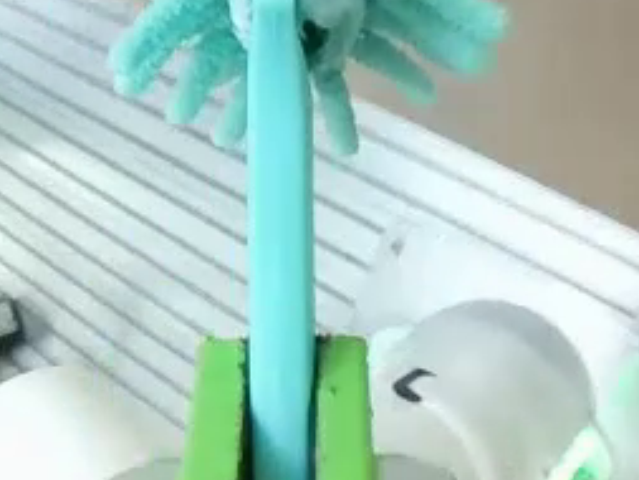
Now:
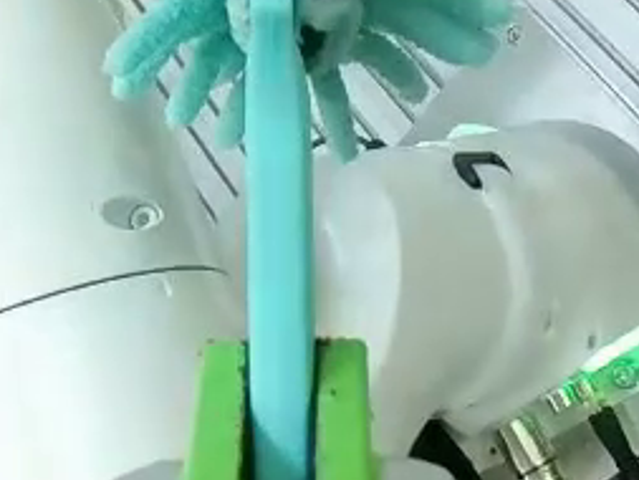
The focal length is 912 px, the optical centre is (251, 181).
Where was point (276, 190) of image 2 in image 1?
moved
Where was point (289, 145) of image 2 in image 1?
moved
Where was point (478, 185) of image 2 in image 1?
[417, 399]
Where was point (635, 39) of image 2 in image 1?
[495, 218]
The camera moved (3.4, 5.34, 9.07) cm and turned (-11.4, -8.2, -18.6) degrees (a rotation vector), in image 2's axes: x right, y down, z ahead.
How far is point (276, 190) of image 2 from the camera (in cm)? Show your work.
Match in image 1: it moved, so can't triangulate
Estimated depth ≈ 13.3 cm
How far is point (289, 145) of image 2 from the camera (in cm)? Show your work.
Match in image 1: it moved, so can't triangulate
Estimated depth ≈ 13.5 cm
